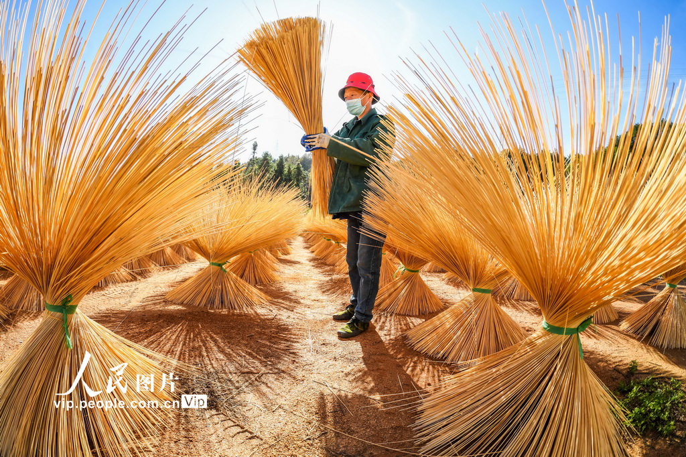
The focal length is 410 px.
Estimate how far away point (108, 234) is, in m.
1.598
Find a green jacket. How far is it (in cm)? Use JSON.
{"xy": [354, 160], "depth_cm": 260.5}
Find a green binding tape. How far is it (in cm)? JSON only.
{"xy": [64, 312], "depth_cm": 158.6}
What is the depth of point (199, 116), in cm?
164.6
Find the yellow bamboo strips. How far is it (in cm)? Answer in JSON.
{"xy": [295, 83], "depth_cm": 301.7}
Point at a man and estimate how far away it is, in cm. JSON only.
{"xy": [350, 194], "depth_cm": 273.9}
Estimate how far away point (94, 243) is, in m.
1.582
